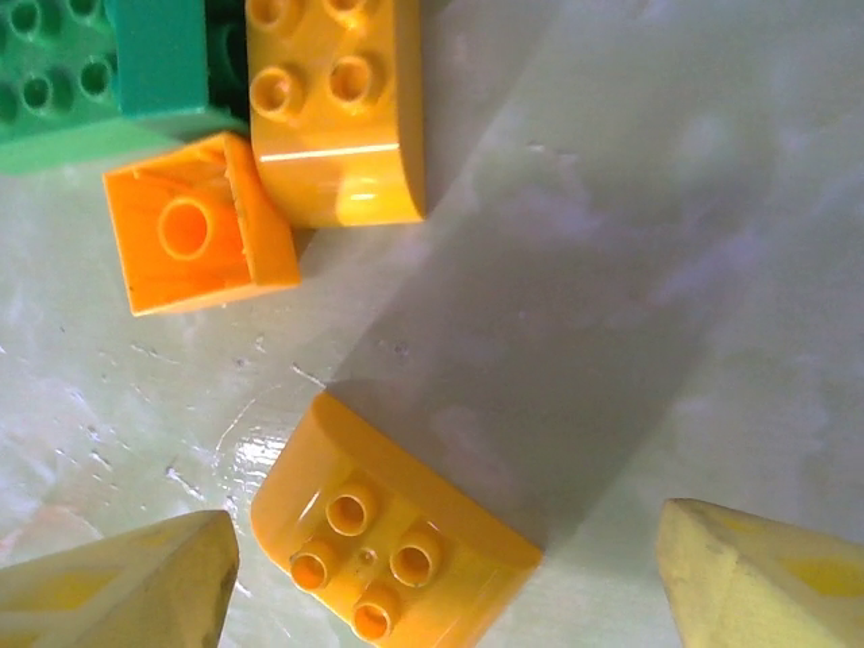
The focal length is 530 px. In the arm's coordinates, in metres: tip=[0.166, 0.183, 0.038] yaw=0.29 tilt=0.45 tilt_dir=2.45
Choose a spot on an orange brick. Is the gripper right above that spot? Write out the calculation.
Orange brick: at (367, 529)
Where the gripper would land: (477, 475)
Error right in the picture ≈ -0.018 m
Error up in the picture ≈ -0.006 m
Picture right, in the arm's axes = (cos(yaw), sin(yaw)) = (cos(0.29), sin(0.29)) = (0.958, 0.286)
Picture up, in the arm's axes = (-sin(yaw), cos(yaw)) = (-0.286, 0.958)
Move = error right · picture right + error up · picture up = -0.018 · (0.958, 0.286) + (-0.006) · (-0.286, 0.958) = (-0.016, -0.011) m
Target = tip + move = (0.166, 0.183) + (-0.016, -0.011) = (0.150, 0.172) m
Length of the move = √((-0.016)² + (-0.011)²) = 0.019 m
Lined up (within 0.02 m)? 0.019 < 0.02, so yes
